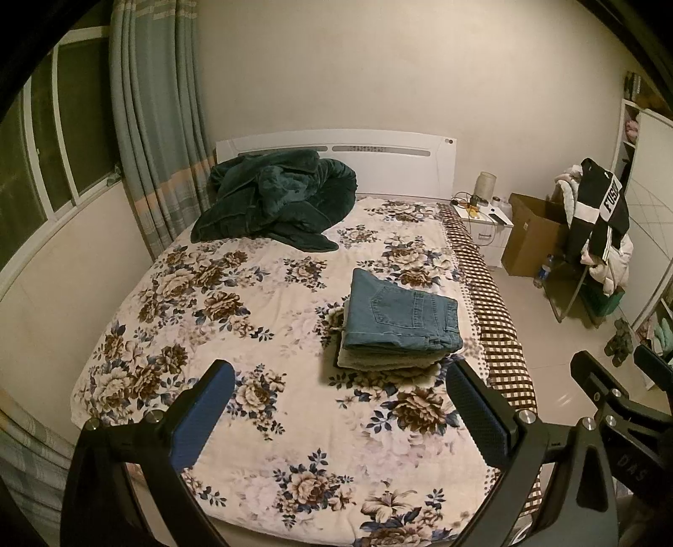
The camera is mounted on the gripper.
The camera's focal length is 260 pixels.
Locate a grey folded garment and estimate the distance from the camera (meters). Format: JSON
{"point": [387, 359], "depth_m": 0.7}

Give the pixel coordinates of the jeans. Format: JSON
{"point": [400, 317]}

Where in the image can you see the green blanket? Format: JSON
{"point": [277, 197]}

